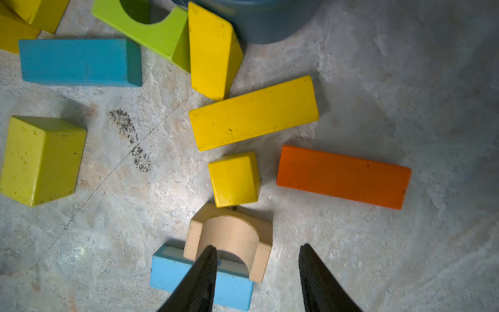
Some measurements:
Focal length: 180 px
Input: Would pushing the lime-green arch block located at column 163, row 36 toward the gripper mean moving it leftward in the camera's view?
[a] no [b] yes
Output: a
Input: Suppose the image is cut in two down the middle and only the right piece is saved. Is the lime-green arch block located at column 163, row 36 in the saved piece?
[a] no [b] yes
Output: a
